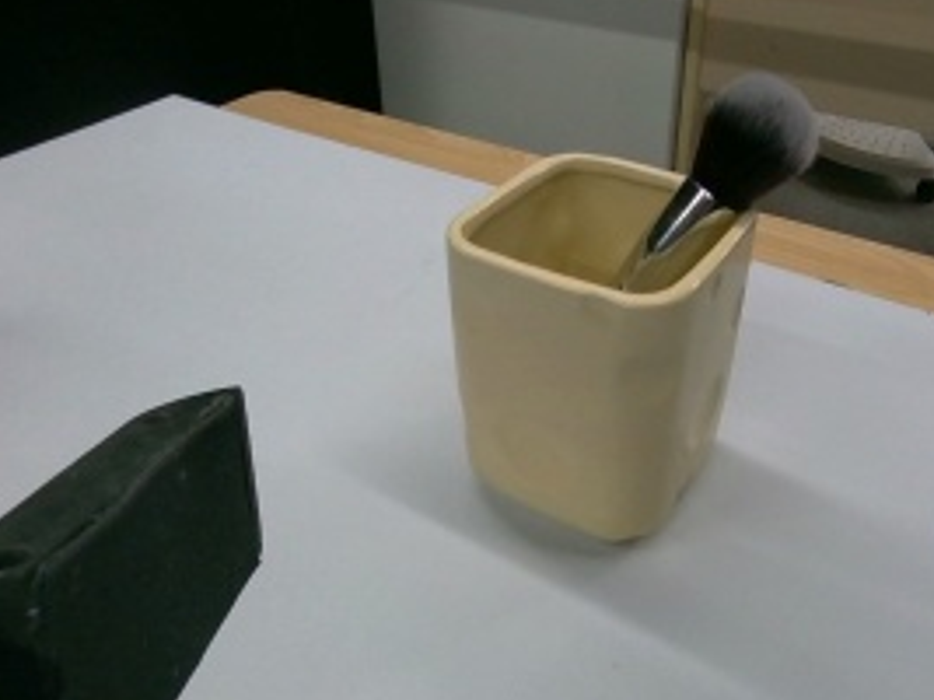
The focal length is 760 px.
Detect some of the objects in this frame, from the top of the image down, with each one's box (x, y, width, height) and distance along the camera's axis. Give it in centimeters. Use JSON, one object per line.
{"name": "black makeup brush", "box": [640, 74, 179, 185], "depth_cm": 22.2}
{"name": "beige ceramic cup", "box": [448, 154, 304, 388], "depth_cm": 23.0}

